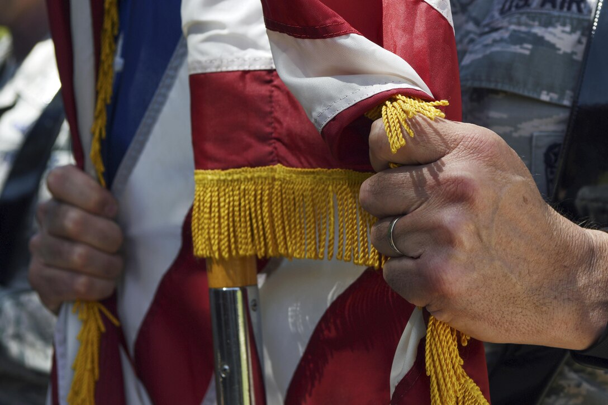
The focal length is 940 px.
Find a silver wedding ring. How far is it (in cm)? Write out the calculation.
Position in the image: (391, 234)
Opposite edges: (393, 218), (395, 251)
Size in pixels = sqrt((395 - 393)**2 + (251 - 218)**2) = 33 px
Real size ~ 2.0 cm
Depth = focal length * real size / size in pixels = 940 * 2.0 / 33 = 57.0 cm
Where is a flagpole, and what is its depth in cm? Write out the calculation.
Position in the image: (236, 331)
Opposite edges: (231, 258), (242, 404)
Size in pixels = sqrt((242 - 231)**2 + (404 - 258)**2) = 146 px
Real size ~ 10.3 cm
Depth = focal length * real size / size in pixels = 940 * 10.3 / 146 = 66.3 cm
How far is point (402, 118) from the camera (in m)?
0.553
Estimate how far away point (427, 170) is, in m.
0.563
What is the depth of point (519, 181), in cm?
56.7
